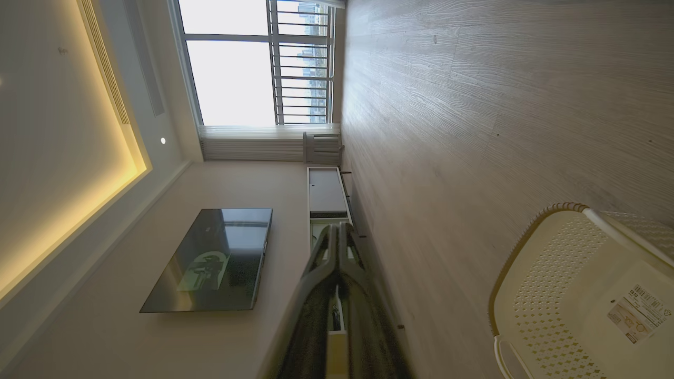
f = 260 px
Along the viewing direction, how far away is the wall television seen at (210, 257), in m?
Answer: 1.98 m
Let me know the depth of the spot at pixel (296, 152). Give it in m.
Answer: 3.50 m
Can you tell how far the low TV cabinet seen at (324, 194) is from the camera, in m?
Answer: 2.32 m
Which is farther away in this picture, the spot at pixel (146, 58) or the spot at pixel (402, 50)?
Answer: the spot at pixel (146, 58)
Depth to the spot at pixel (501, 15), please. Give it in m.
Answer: 0.62 m
